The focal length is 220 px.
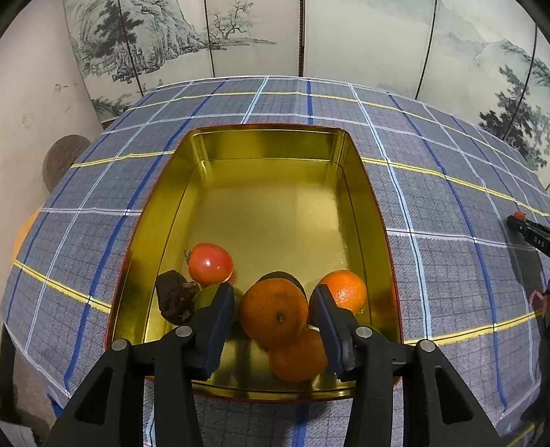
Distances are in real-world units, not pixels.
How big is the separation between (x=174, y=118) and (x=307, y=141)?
26.9 cm

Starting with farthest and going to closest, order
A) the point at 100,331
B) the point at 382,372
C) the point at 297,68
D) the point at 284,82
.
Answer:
the point at 297,68, the point at 284,82, the point at 100,331, the point at 382,372

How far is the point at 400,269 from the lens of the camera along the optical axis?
0.567 ft

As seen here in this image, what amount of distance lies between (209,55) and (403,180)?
108.9cm

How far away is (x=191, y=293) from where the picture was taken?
0.132 meters

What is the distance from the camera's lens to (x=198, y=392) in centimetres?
8.4

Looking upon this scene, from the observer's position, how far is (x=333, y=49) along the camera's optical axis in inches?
24.34

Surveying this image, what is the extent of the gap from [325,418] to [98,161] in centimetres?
45.7

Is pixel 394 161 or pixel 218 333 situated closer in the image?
pixel 218 333

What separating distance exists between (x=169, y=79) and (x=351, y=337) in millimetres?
1353

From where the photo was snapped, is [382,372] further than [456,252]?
No

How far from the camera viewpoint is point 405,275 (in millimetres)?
169

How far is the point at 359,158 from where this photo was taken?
0.599 feet

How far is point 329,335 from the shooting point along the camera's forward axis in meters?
0.076

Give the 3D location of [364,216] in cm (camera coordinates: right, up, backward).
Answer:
(7.5, 0.6, -17.8)

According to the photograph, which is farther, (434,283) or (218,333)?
(434,283)

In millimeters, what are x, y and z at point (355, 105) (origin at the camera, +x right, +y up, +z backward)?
(158, 232, -371)

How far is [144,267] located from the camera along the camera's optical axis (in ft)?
0.484

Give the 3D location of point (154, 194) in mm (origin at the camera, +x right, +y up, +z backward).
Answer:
(-99, 25, -162)

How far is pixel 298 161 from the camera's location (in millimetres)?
252

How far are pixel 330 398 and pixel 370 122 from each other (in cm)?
38.4

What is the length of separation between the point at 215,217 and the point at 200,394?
15.4 cm

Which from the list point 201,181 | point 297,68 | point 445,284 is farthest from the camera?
point 297,68
